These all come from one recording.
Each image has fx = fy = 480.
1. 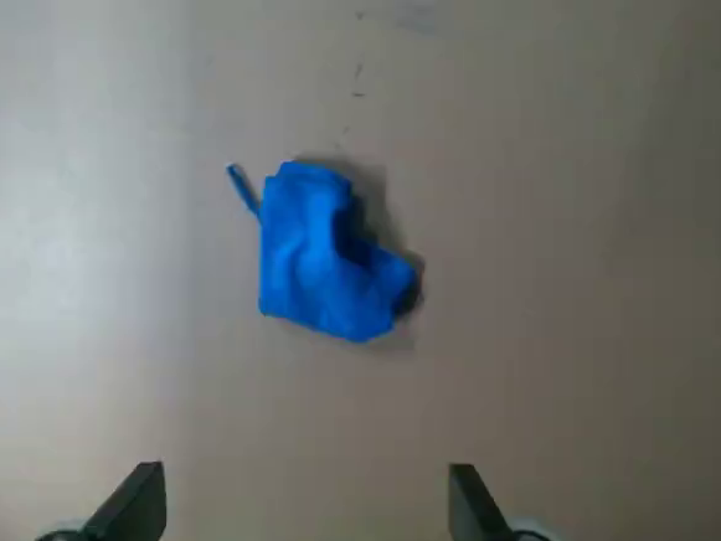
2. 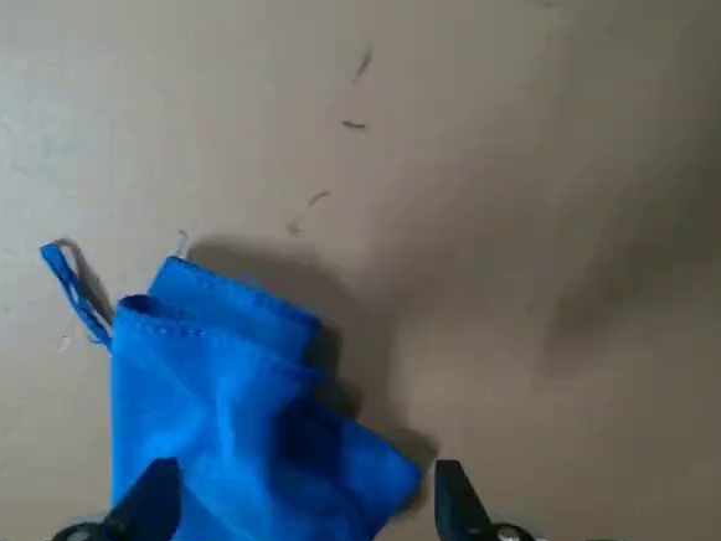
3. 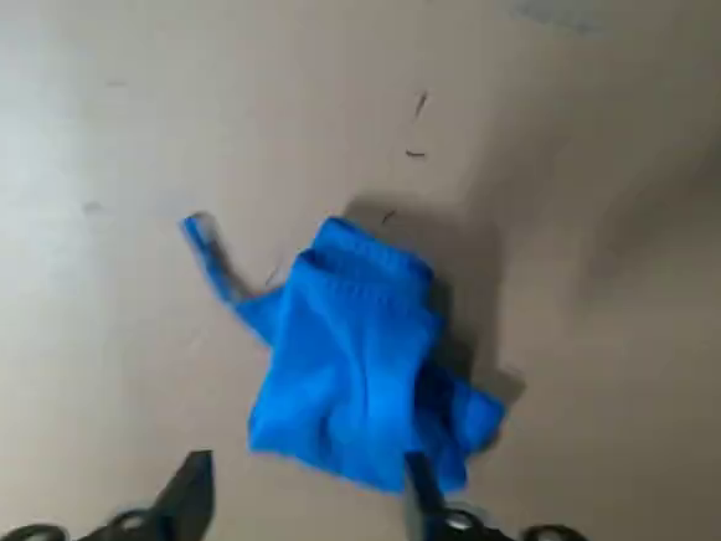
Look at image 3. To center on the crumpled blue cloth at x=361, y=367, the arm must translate right.
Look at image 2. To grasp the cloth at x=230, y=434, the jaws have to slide left.
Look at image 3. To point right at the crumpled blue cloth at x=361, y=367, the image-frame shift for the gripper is up.
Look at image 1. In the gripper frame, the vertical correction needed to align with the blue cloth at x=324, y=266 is 5.5 cm up.
